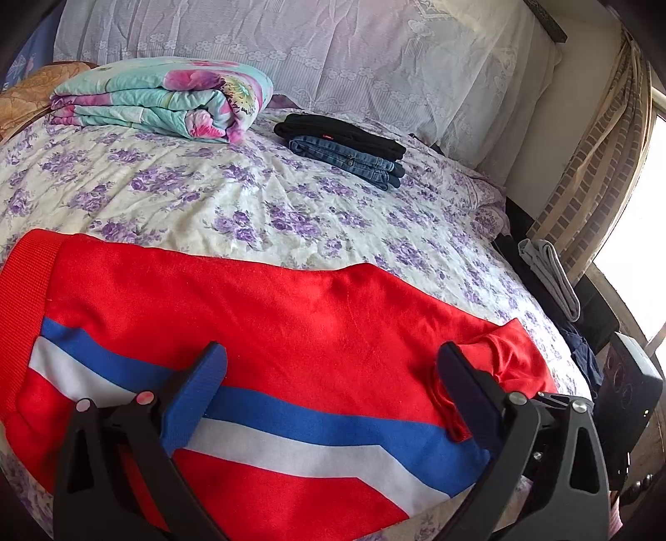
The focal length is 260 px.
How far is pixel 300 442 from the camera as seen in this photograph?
10.1 centimetres

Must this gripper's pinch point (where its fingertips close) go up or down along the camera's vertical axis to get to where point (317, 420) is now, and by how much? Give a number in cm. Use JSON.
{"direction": "down", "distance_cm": 4.1}

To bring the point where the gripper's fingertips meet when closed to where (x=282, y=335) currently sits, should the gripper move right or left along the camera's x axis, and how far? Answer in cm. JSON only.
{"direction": "left", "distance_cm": 2.8}

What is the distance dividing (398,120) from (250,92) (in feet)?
1.771

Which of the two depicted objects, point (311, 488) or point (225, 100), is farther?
point (225, 100)

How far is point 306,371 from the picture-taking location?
135 mm

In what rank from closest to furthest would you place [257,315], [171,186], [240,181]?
1. [257,315]
2. [171,186]
3. [240,181]

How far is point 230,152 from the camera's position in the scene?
30.4 cm

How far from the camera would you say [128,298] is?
0.299 feet

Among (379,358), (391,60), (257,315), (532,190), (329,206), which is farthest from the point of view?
(532,190)

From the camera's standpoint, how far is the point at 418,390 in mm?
166

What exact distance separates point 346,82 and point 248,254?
0.716m

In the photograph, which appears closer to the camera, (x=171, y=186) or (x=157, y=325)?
(x=157, y=325)

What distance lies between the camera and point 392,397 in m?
0.151

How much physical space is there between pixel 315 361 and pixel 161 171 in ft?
0.809

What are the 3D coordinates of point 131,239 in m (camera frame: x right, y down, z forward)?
(-0.142, -0.024, 0.142)

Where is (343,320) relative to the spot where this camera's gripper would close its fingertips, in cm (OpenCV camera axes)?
(0.9, -0.1, 5.2)

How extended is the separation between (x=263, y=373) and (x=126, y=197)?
19.4 centimetres

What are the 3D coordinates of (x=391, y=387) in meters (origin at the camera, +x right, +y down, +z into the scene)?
(0.041, 0.077, 0.156)

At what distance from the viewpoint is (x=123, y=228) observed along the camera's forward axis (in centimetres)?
14.4

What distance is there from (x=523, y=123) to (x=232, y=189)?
4.086 feet

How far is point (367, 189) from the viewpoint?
47.5 cm

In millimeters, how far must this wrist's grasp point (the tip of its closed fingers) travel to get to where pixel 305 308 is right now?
40

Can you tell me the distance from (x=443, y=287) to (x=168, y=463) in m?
0.332

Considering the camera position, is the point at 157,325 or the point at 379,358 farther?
the point at 379,358

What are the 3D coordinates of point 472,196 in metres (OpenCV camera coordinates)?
(0.500, -0.270, 0.776)

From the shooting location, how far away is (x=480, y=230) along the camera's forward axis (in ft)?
2.407
